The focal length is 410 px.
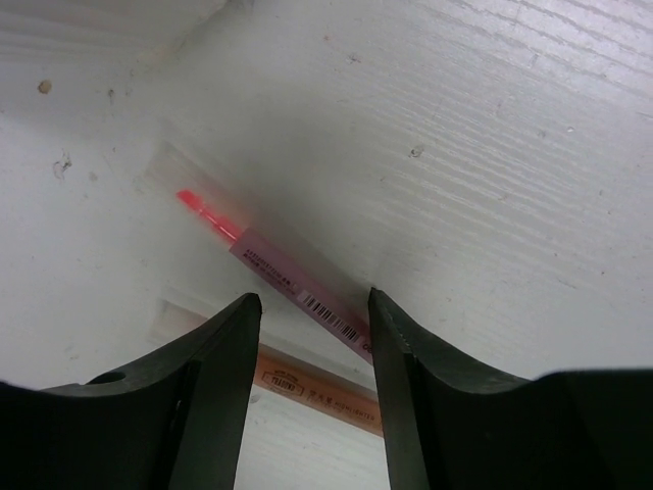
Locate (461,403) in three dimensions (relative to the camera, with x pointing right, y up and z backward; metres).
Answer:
(0.016, -0.018, -0.047)

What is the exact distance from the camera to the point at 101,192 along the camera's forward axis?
148mm

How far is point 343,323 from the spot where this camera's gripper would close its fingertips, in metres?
0.014

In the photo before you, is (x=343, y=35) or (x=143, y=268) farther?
(x=143, y=268)

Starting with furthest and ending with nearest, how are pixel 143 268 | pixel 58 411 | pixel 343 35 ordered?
pixel 143 268, pixel 343 35, pixel 58 411

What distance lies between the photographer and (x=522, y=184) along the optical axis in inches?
5.07

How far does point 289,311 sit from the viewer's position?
0.157m

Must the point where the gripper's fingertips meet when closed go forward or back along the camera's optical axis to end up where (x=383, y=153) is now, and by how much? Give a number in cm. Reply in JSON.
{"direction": "back", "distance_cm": 1.9}

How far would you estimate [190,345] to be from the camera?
0.306 feet

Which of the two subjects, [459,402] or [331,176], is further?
[331,176]

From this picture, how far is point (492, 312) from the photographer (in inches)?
5.76

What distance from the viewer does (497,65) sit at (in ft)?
0.385

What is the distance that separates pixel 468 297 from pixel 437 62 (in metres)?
0.080

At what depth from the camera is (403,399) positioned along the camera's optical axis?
82mm

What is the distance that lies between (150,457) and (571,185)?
0.134 metres

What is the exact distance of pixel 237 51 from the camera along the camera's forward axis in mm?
125

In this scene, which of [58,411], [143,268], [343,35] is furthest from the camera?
[143,268]

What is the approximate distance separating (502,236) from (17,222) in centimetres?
18.3

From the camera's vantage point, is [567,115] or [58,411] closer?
[58,411]

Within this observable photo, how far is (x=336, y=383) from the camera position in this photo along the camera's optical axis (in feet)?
0.542

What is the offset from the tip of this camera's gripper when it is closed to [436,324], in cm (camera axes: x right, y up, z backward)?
(4.6, -0.9, -0.2)

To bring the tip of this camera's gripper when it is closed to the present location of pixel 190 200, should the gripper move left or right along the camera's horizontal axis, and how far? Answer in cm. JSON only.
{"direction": "left", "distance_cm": 4.5}

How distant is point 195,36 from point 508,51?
0.094m

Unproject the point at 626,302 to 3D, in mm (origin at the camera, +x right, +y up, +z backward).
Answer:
(104, -19, -139)

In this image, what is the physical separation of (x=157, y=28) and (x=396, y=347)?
119mm

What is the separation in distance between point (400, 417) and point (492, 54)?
0.103 meters

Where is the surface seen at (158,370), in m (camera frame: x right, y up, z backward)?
(-0.033, -0.024, -0.078)
